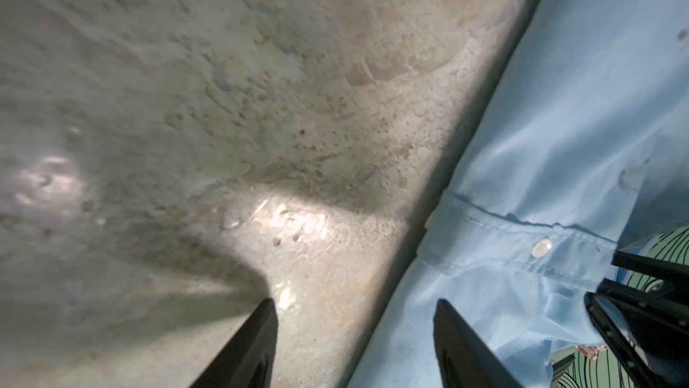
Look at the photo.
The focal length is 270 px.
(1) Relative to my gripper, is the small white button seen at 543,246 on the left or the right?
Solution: For the small white button seen at 543,246, it's right.
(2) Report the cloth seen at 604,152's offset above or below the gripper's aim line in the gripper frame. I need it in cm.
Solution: The up/down move of the end effector in its own frame that lines it up with the cloth seen at 604,152 is 3.6 cm up.
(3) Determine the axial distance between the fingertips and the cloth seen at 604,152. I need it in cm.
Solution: 4.4 cm ahead.
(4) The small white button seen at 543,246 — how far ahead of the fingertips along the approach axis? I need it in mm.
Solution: Roughly 39 mm.
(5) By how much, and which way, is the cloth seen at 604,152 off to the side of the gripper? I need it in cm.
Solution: It's 11.2 cm to the right.
